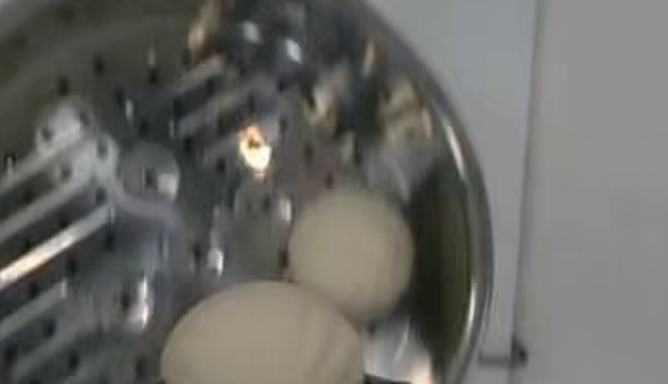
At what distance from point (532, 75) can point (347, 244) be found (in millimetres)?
392

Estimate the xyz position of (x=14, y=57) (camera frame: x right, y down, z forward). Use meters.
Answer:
(-0.170, -0.072, 0.327)

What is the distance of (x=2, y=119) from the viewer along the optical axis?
348 millimetres

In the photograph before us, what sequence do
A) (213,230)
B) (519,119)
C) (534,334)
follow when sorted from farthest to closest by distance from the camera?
(519,119) → (534,334) → (213,230)

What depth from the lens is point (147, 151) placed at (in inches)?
14.92

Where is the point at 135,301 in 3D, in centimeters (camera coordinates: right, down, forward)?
(-11.5, 6.3, 35.7)

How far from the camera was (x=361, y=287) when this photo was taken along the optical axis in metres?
0.360

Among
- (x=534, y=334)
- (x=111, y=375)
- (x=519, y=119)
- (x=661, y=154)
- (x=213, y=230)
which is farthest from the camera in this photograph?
(x=519, y=119)

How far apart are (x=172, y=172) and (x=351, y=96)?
0.119m

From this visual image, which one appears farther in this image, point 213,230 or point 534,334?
point 534,334

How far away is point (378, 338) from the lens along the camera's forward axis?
38.3 centimetres

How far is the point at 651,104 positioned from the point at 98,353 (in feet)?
1.477

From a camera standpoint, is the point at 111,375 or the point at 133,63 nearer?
the point at 111,375

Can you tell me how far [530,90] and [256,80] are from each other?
1.176ft

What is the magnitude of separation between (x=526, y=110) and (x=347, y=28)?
1.134 feet

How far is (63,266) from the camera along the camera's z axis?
348 millimetres

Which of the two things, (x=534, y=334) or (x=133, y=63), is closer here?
(x=133, y=63)

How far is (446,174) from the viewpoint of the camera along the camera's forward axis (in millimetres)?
375

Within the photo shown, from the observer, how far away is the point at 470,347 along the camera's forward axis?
34.3 cm

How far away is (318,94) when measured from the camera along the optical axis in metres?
0.413

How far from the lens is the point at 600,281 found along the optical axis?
54.4cm

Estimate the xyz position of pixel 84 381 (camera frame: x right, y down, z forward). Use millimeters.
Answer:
(-140, 106, 338)

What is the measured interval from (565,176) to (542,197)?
0.033 metres
